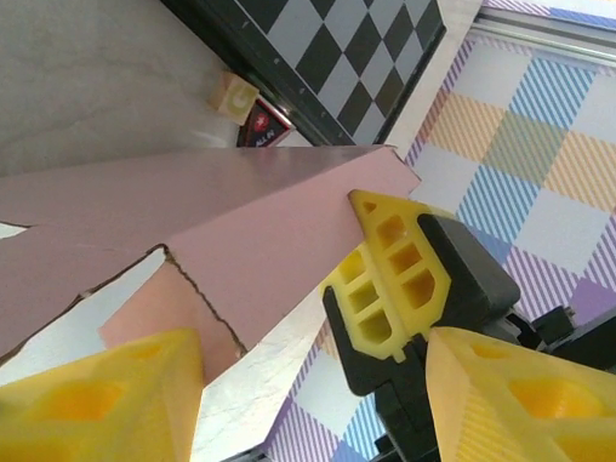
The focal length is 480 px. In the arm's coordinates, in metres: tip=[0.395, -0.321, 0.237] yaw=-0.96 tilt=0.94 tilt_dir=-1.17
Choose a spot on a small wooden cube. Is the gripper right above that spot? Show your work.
Small wooden cube: pixel (233, 97)
Where the gripper would land: (210, 285)
Gap right in the image ~ 0.164 m
Gap up in the image ~ -0.068 m (measured in the arm's xy plane; from this camera angle, the point appears above the landing spot)
Image right, in the arm's axes = (cos(yaw), sin(yaw)) = (cos(-0.96), sin(-0.96)) = (0.574, -0.819)
Image up, in the arm's axes = (-sin(yaw), cos(yaw)) = (0.819, 0.574)
Move = gap right * image right + gap up * image up = 0.164 * (0.574, -0.819) + (-0.068) * (0.819, 0.574) = (0.038, -0.173) m
New position = tip + move = (0.395, -0.321) + (0.038, -0.173) = (0.433, -0.494) m
Distance to move = sqrt(0.038**2 + (-0.173)**2) = 0.177 m
Lined up (within 0.02 m)? 0.177 >= 0.02, so no
